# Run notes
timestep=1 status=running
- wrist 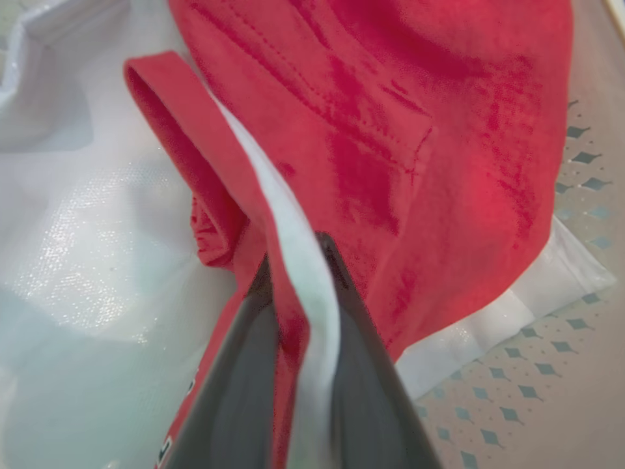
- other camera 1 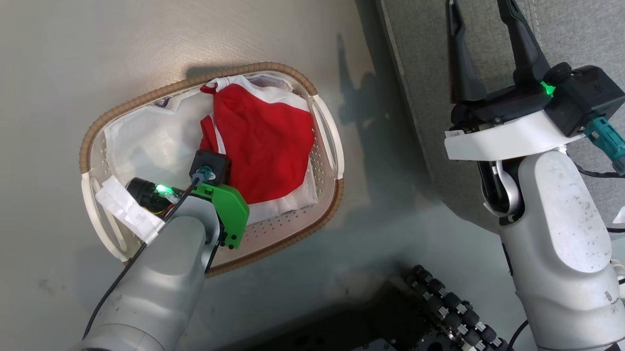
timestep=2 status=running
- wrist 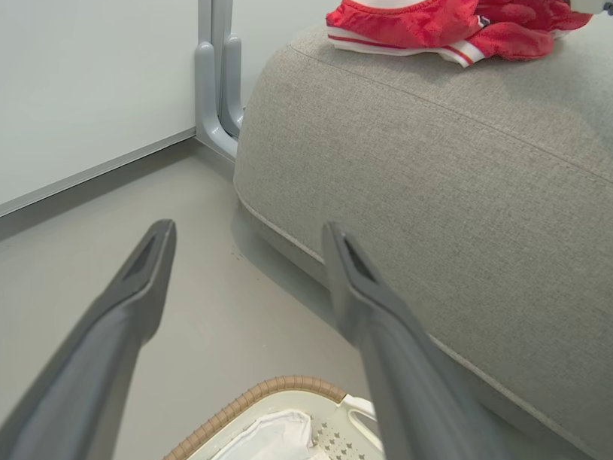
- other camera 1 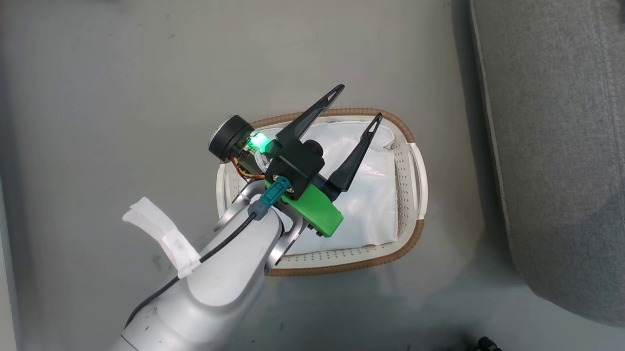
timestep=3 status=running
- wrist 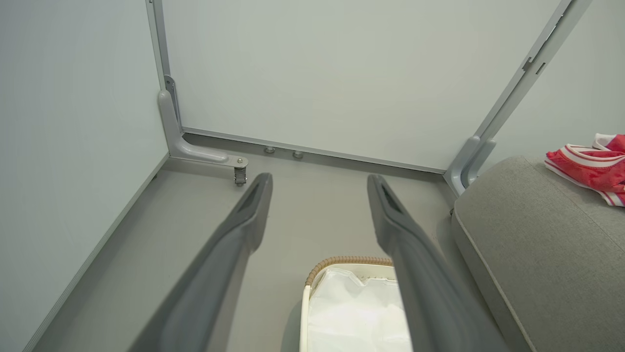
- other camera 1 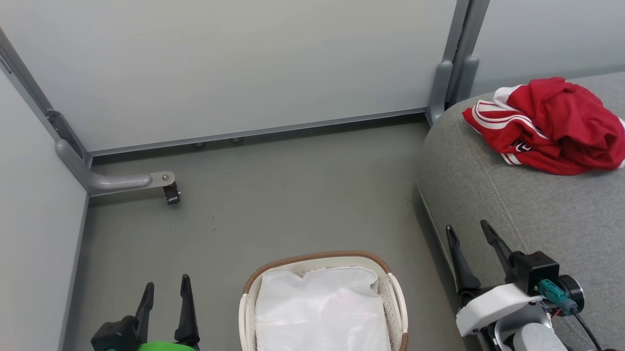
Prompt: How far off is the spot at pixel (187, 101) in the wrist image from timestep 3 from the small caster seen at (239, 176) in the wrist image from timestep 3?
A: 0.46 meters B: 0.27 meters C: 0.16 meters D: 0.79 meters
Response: B

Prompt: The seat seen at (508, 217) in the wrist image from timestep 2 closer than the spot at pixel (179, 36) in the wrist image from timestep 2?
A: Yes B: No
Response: A

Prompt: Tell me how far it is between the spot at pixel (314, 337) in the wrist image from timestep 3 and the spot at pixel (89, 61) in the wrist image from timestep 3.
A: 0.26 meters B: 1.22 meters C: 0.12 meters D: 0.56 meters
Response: D

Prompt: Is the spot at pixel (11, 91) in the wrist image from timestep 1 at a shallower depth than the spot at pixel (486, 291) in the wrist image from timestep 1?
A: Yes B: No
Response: A

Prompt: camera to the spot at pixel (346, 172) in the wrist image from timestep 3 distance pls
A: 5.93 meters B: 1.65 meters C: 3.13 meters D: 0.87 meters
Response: D

